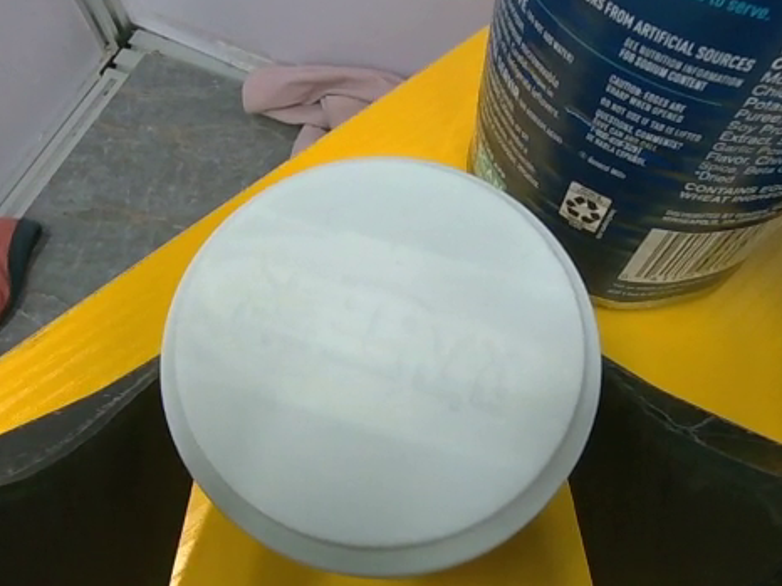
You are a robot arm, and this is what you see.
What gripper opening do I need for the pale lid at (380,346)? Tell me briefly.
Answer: About 64 mm across.
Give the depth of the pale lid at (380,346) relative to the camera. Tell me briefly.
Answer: 95 mm, roughly.
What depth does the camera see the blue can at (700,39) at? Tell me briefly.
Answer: 94 mm from the camera.
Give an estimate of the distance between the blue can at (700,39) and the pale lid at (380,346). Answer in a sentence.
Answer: It's about 64 mm.
